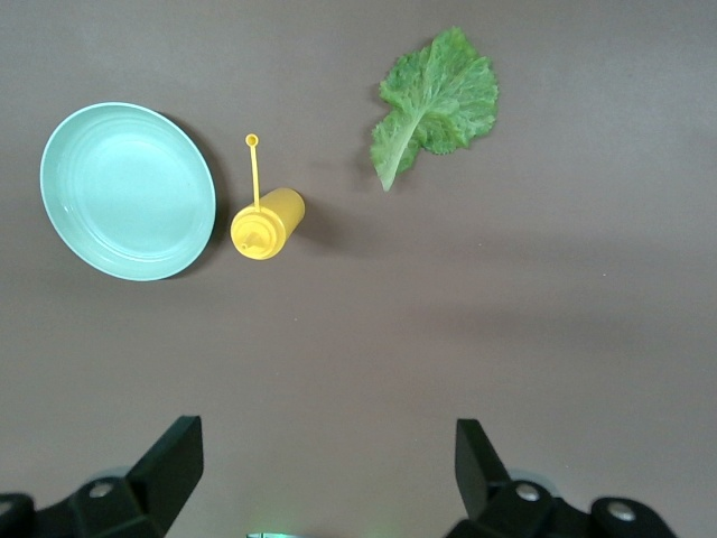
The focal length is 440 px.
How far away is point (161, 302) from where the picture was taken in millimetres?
547

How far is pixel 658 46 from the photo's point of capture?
1.456 feet

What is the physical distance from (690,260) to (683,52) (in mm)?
230

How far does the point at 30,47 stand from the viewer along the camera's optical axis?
46.6cm

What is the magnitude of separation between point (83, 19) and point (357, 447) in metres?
0.606

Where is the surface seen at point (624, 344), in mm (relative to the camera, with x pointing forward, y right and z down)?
(542, 331, 93)

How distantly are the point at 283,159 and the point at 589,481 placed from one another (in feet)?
1.961

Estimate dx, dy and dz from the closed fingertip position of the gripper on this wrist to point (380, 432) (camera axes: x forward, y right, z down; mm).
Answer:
(428, 37, 161)

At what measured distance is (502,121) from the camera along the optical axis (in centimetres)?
47.1

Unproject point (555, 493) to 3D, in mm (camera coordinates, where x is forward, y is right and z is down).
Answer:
(611, 276, 317)

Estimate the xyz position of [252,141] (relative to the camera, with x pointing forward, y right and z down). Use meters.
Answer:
(0.355, -0.089, -0.106)

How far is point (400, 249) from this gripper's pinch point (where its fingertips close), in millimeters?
367

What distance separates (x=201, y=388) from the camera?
0.582 meters

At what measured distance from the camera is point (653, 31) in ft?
1.444

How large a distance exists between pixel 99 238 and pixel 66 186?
0.067 metres

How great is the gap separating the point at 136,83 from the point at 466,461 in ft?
1.686

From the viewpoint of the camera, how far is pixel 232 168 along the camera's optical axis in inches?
19.50

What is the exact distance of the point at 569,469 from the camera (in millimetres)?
598

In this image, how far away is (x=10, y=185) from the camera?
510 mm

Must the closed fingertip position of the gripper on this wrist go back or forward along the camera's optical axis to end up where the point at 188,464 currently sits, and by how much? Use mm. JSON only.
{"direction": "back", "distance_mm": 25}

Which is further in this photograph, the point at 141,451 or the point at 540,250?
the point at 141,451

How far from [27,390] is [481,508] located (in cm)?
69.3

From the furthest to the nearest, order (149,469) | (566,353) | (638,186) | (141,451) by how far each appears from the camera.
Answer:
(141,451) → (566,353) → (638,186) → (149,469)

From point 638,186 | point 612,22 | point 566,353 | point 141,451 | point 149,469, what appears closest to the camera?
point 149,469

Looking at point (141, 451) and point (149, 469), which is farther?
point (141, 451)

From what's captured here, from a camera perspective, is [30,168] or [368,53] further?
[30,168]

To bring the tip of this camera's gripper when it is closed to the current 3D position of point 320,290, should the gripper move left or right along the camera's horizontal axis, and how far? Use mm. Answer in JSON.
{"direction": "left", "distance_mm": 39}
